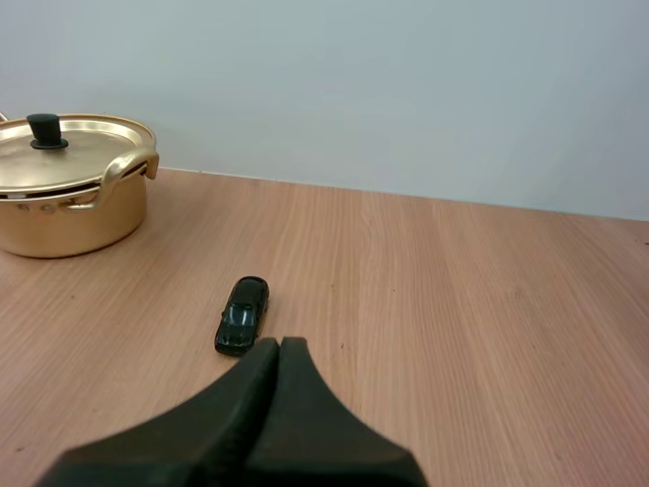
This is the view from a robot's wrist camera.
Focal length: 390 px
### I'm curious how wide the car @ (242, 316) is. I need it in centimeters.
2.8

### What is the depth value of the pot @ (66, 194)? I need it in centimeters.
29.2

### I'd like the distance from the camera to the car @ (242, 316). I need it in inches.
10.9

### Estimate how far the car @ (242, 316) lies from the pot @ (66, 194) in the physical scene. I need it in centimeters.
16.3

